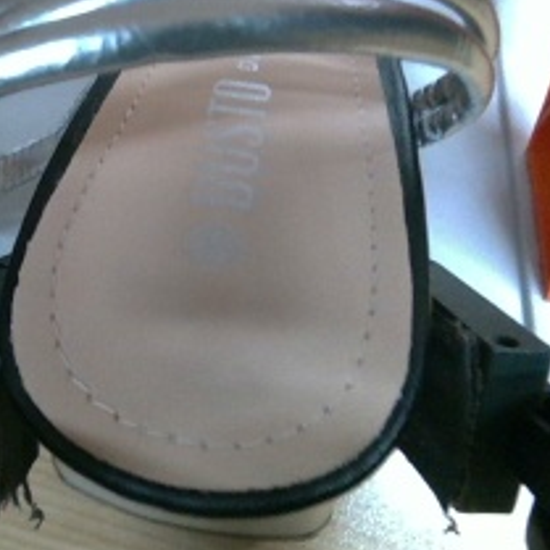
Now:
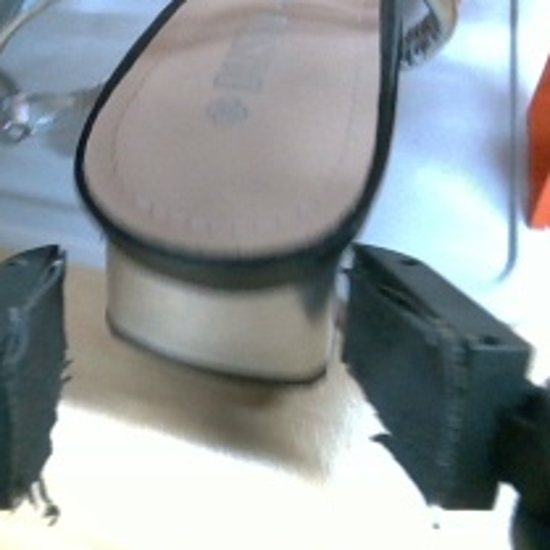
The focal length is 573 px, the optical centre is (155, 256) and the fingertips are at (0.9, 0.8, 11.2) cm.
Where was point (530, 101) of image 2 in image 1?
[529, 140]
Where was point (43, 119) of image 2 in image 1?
out of view
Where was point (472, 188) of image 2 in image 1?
[472, 248]
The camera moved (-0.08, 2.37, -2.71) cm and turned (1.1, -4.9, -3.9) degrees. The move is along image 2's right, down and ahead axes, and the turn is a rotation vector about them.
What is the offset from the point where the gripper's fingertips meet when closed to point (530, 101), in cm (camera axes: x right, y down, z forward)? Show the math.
Same point in image 1: (529, 140)
Lens distortion: small
With the camera's turn undone = (529, 140) rotated by (-1.1, 4.9, 3.9) degrees = (609, 173)
Disparity in x = 609 - 530 = 79 px
Pixels from centre = 609 - 155 = 454 px
Depth = (focal length · move right - pixels from centre · move ahead) / disparity = (573 · (-0.08) - 454 · (-2.71)) / 79 = (-45.84 - (-1230.34)) / 79 = 1184.5 / 79 = 15.0 cm
Right of the camera ≈ 10.0 cm
Down from the camera ≈ -4.1 cm
From the fingertips = (right, down, depth) - fingertips = (10.0, -4.1, 15.0) - (0.9, 0.8, 11.2) = (9.1, -4.9, 3.8) cm
Is that point where the fingertips would close? no
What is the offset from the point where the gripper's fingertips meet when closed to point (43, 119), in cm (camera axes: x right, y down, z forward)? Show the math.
Same point in image 1: out of view, so can't triangulate
Depth ≈ 17.3 cm
Right of the camera = (x - centre x) · depth / focal length = (43 - 155) · 17.3 / 573 = -3.4 cm
Down from the camera = (y - centre y) · depth / focal length = (119 - 256) · 17.3 / 573 = -4.1 cm
From the fingertips = (right, down, depth) - fingertips = (-3.4, -4.1, 17.3) - (0.9, 0.8, 11.2) = (-4.3, -4.9, 6.1) cm
Is that point where the fingertips would close? no
